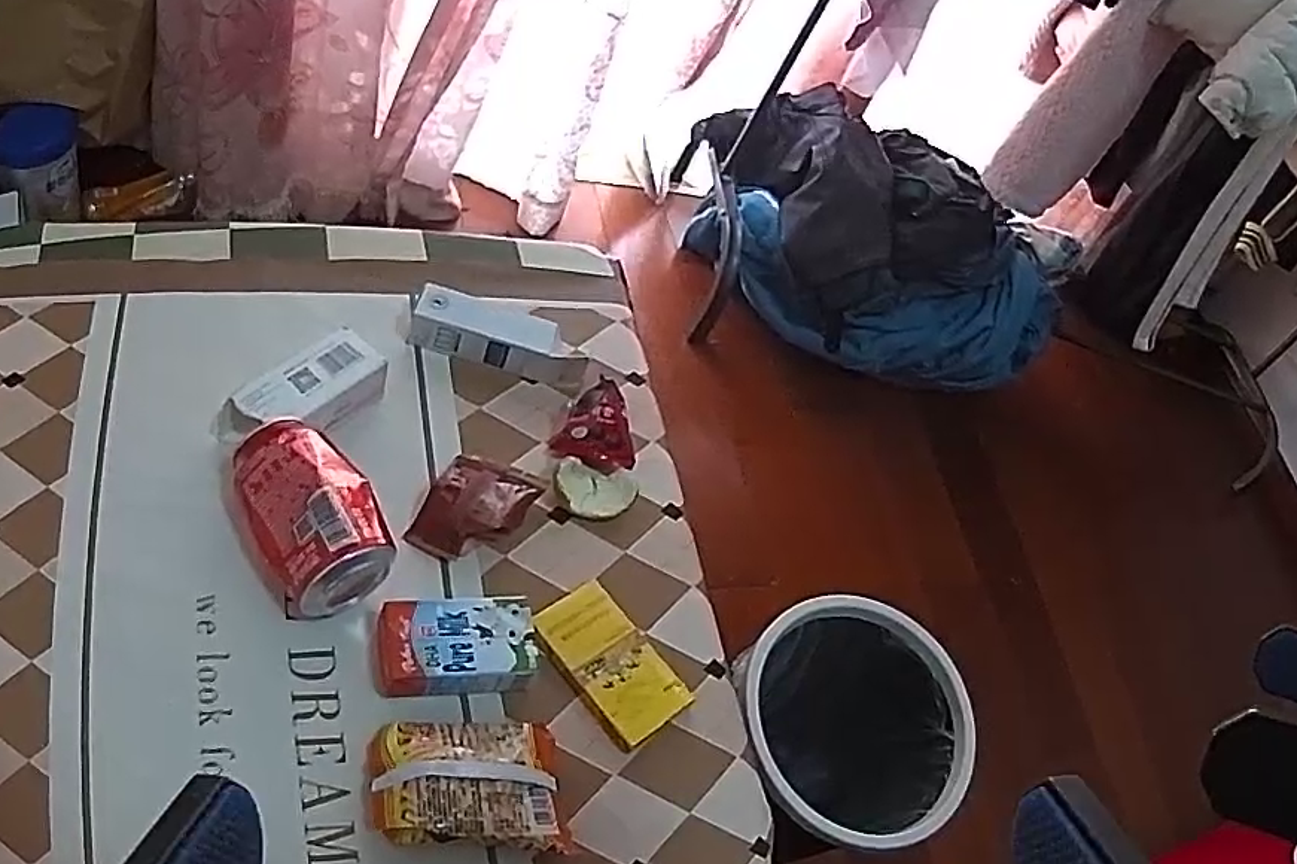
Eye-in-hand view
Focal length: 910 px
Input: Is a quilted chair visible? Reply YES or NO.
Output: NO
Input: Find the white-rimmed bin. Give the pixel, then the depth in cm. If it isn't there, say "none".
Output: (861, 732), 92.2 centimetres
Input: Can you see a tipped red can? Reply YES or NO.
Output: YES
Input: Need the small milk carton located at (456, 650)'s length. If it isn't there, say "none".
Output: 8.8 centimetres
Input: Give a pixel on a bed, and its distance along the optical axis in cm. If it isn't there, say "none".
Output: none
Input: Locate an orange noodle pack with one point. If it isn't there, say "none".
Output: (463, 784)
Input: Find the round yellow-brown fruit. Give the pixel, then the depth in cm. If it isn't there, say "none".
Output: none
